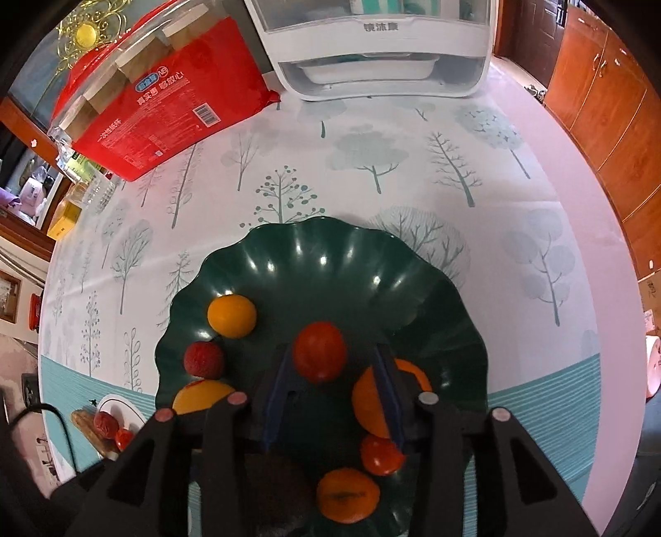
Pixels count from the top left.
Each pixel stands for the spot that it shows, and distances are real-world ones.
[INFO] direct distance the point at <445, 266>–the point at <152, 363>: 279 mm
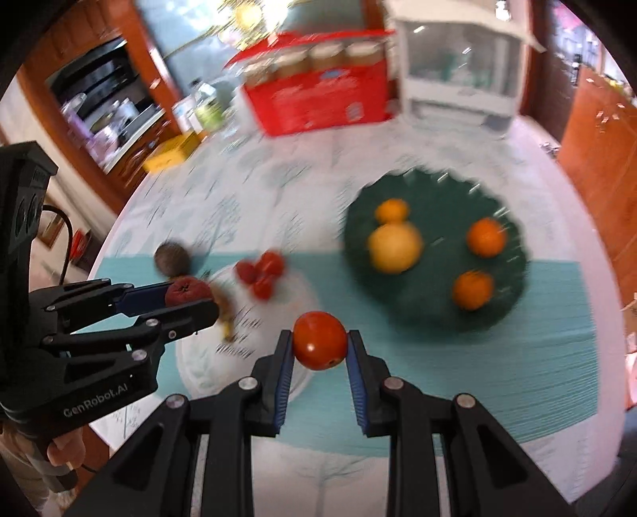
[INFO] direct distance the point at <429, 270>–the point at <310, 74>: 401 mm
